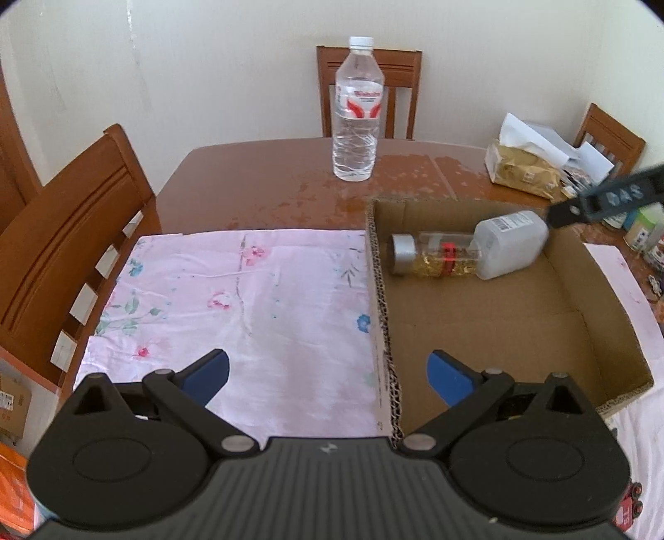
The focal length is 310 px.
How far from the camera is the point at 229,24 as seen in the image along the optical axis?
0.80m

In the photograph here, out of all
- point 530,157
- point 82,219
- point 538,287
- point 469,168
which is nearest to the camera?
point 538,287

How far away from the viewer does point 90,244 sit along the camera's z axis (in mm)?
359

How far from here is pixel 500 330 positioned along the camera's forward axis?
26.4 cm

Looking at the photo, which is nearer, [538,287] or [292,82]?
[538,287]

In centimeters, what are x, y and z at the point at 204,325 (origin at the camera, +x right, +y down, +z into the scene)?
(-12.0, 4.4, 28.1)

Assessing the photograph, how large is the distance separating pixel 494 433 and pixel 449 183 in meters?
0.48

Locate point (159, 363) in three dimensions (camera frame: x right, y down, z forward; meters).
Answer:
(-0.158, 0.079, 0.251)

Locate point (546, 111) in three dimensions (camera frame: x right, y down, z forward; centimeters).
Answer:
(102.1, -78.5, 101.7)

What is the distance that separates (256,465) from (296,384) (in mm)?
200

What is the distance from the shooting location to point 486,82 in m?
0.97

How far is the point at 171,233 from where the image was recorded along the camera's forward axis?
15.05 inches

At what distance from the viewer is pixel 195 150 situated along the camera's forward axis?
558 mm

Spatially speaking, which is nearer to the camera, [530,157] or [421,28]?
[530,157]

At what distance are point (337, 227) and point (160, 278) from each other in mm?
224

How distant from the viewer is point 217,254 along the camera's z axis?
343mm

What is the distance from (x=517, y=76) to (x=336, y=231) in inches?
49.69

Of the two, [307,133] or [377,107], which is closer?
[377,107]

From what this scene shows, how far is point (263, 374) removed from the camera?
24.8 centimetres

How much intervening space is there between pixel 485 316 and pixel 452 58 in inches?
45.31

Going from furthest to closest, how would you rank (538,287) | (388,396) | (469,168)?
1. (469,168)
2. (538,287)
3. (388,396)

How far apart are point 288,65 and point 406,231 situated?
3.296 ft

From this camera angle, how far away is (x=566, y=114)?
100.4 centimetres
